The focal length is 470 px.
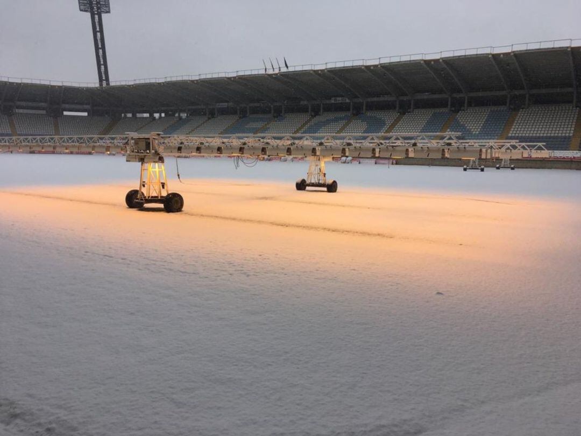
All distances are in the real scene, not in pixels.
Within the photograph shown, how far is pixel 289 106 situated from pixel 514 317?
76.1m

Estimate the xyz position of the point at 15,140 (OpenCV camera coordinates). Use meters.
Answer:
(-37.41, -10.57, 63.50)

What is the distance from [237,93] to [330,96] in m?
15.9

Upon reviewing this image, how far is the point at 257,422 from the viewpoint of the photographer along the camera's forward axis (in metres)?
3.60

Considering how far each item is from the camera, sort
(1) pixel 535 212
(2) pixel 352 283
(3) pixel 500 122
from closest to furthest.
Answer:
(2) pixel 352 283 < (1) pixel 535 212 < (3) pixel 500 122

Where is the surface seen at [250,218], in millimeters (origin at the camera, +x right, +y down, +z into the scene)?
(-1282, 26, 14938)

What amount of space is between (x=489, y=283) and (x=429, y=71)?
185 feet

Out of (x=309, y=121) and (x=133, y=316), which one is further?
(x=309, y=121)

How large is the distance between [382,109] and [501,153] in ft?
181

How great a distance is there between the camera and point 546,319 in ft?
19.4

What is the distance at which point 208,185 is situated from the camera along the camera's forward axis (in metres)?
28.2

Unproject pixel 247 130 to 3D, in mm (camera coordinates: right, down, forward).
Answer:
(-7028, -14365, 76750)

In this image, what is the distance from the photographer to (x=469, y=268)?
28.5ft

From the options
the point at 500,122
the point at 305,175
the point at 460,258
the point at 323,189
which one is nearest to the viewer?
the point at 460,258

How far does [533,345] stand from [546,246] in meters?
6.69

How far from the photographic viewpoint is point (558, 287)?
24.5 ft

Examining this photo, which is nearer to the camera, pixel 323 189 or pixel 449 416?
pixel 449 416

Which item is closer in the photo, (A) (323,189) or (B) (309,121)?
(A) (323,189)

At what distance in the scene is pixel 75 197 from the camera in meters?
20.4

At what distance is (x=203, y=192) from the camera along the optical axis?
23609 millimetres

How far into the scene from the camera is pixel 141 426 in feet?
11.6

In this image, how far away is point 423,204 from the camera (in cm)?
1928

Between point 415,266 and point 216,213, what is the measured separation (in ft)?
29.1
